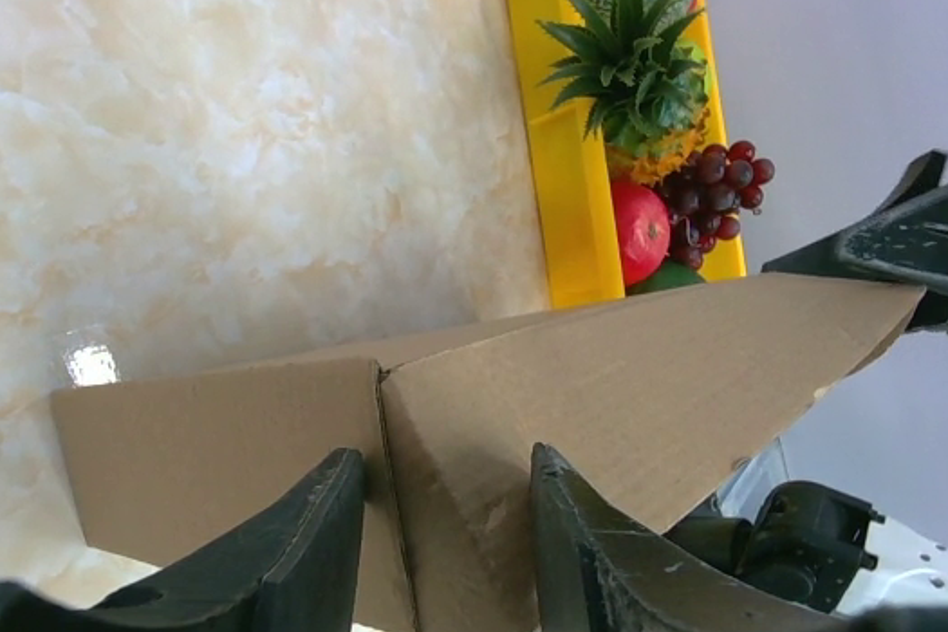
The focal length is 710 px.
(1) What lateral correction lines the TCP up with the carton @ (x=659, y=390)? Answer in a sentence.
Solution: To line the gripper up with the carton @ (x=659, y=390), it needs to move 60 mm right.
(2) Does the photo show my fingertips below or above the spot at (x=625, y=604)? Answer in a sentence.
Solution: In the photo, the fingertips are above the spot at (x=625, y=604).
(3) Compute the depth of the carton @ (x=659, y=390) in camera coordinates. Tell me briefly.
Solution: From the lens, the carton @ (x=659, y=390) is about 197 mm away.
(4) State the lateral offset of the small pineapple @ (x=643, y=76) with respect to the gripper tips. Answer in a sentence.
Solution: In the left-right direction, the small pineapple @ (x=643, y=76) is displaced from the claw by 120 mm right.
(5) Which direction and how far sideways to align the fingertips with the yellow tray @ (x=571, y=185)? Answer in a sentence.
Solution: The TCP must translate sideways to align with the yellow tray @ (x=571, y=185), by 87 mm right.
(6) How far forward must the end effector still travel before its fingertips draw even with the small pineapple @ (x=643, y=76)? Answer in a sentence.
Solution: The fingertips would draw even with the small pineapple @ (x=643, y=76) after a forward move of 332 mm.
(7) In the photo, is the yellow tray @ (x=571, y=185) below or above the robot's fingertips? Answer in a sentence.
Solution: In the photo, the yellow tray @ (x=571, y=185) is above the robot's fingertips.
